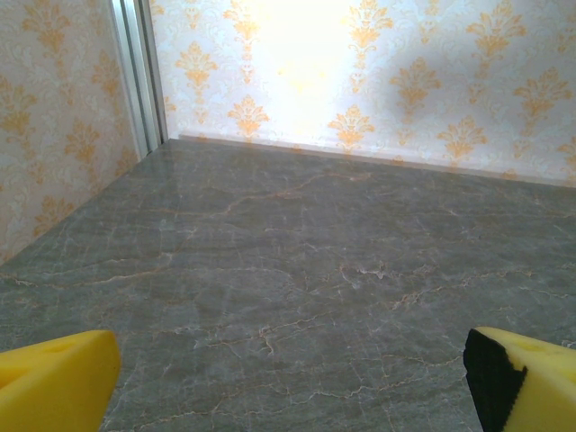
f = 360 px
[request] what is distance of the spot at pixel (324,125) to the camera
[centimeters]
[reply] about 48.5 cm
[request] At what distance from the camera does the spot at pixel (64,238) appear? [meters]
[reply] about 0.318 m
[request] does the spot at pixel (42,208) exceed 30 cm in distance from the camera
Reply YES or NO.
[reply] YES
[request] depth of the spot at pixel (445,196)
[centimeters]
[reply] about 40.1 cm
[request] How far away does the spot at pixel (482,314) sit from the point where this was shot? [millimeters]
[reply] about 256 mm
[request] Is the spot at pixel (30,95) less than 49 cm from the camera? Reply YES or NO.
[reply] YES
